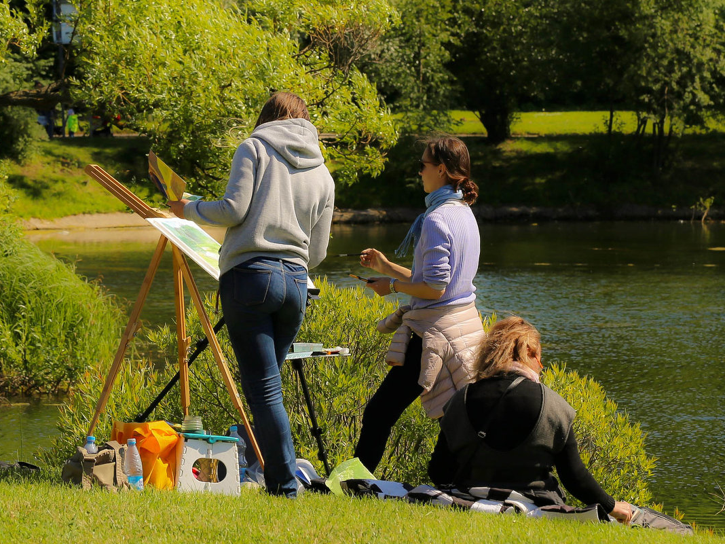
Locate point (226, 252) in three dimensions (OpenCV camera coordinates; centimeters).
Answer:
(-60, -8, 798)

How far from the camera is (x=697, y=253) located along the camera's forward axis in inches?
1775

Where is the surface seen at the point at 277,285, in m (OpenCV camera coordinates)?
(-0.37, 0.06, 7.87)

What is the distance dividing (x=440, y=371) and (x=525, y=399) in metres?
1.25

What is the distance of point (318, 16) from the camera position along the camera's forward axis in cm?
2400

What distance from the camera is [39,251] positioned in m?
19.3

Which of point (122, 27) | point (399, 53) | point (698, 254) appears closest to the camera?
point (122, 27)

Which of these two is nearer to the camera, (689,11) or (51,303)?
(51,303)

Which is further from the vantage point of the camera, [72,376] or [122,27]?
[122,27]

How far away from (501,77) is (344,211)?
13.7 meters

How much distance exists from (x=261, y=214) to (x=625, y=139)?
232 ft

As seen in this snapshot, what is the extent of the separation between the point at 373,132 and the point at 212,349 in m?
15.7

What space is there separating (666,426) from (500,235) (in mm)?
41372

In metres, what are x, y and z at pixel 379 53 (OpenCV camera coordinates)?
(0.61, -8.00, 66.29)

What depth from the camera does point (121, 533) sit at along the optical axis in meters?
7.01

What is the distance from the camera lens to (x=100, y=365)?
53.8ft

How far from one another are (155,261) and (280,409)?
5.34ft

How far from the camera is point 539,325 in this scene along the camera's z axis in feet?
90.2

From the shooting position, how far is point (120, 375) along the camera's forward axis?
12.6 metres

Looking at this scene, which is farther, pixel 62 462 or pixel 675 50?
pixel 675 50

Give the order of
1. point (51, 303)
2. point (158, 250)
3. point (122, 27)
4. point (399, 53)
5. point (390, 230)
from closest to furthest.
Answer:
point (158, 250) < point (51, 303) < point (122, 27) < point (390, 230) < point (399, 53)

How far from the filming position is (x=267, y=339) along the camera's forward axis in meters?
7.98

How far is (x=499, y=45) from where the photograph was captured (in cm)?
7871
